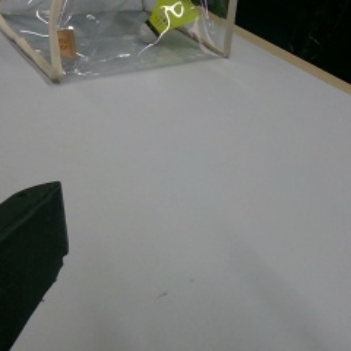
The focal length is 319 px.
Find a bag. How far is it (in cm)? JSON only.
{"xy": [98, 37], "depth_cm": 42.1}
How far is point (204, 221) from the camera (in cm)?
21.9
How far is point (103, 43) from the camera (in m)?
0.409
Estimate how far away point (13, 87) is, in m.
0.303
